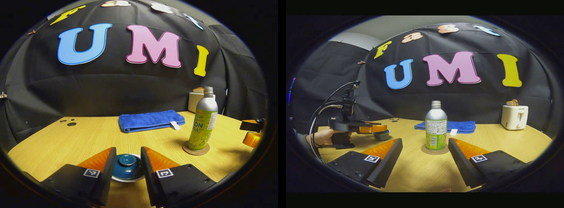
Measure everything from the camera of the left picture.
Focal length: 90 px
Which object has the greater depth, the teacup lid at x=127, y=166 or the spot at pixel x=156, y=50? The spot at pixel x=156, y=50.
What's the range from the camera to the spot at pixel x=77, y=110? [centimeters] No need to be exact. 47 cm.
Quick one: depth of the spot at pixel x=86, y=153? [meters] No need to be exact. 0.19 m.
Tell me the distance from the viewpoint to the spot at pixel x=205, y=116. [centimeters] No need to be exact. 17 cm.
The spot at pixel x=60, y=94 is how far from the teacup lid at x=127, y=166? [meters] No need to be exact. 0.55 m.
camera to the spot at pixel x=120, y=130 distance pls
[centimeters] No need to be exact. 37 cm.
